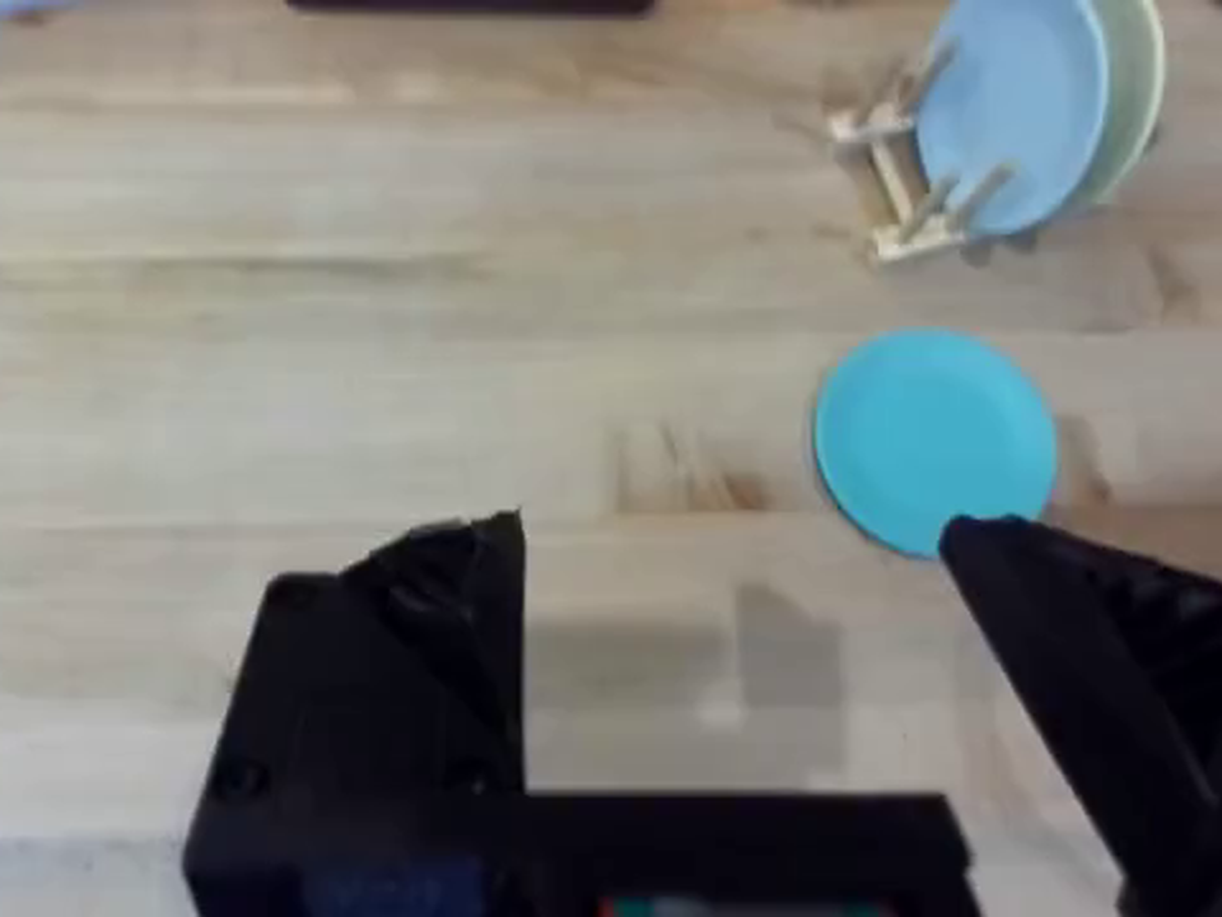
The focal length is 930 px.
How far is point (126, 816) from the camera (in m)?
0.404
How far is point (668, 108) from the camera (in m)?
0.494
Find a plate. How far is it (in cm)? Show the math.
Location: (935, 431)
Edge pixels: (822, 479), (1041, 395)
Size in the image = sqrt((1041 - 822)^2 + (479 - 395)^2) = 235 px
True size: about 11.7 cm
Depth = focal length * true size / size in the image = 930 * 11.7 / 235 = 46.3 cm
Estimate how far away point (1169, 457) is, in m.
0.449
